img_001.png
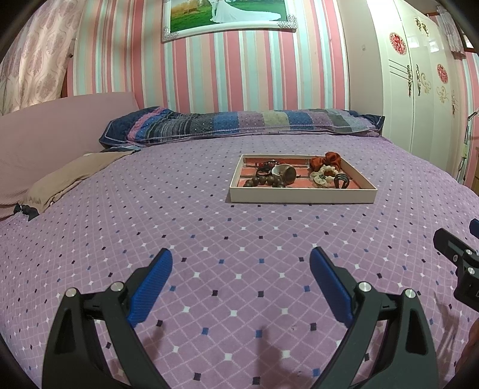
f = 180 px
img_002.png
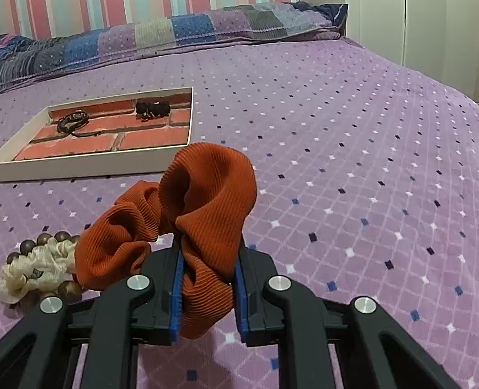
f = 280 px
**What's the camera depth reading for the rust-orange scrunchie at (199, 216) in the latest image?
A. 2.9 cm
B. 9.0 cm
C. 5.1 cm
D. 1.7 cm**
B.

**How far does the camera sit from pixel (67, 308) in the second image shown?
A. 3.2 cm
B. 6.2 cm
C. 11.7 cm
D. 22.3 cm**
B.

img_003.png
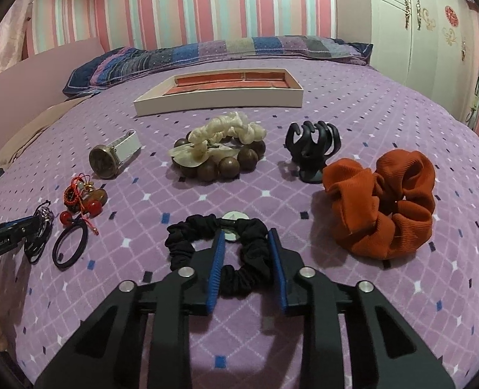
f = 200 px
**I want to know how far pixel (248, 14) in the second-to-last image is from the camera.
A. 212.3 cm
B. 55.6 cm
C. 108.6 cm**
C.

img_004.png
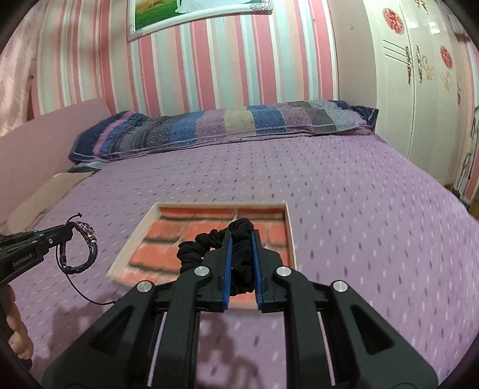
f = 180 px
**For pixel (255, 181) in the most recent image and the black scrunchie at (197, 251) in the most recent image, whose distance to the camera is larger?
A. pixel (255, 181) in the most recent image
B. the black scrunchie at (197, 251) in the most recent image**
A.

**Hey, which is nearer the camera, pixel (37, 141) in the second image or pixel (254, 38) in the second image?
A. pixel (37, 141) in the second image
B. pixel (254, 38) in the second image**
A.

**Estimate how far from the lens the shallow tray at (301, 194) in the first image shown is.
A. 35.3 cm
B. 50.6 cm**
A.

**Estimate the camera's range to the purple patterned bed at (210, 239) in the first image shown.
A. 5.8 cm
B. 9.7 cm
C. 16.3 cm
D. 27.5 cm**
D.

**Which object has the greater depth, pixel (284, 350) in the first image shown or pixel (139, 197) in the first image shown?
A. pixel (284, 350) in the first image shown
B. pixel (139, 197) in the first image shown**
B.

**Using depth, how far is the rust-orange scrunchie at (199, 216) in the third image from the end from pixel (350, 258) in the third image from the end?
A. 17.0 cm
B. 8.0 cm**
A.

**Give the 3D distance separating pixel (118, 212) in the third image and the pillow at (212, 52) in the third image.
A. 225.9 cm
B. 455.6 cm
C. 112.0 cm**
C.

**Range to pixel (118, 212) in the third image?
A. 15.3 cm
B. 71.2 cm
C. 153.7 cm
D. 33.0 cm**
A.

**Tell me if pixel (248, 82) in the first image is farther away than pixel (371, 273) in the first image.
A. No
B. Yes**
B.

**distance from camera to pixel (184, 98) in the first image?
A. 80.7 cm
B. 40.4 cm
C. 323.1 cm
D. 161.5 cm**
D.

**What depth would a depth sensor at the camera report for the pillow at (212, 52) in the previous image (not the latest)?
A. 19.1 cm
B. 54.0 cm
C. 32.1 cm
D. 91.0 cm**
D.

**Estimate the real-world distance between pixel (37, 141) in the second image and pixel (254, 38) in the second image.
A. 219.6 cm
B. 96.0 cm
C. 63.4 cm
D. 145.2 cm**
B.

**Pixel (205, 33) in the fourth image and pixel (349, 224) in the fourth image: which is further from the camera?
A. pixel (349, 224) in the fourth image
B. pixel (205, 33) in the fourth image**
B.

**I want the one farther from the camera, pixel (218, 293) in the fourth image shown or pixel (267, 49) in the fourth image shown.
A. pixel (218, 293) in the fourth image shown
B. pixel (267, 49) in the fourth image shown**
B.

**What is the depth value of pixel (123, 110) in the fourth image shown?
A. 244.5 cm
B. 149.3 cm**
B.

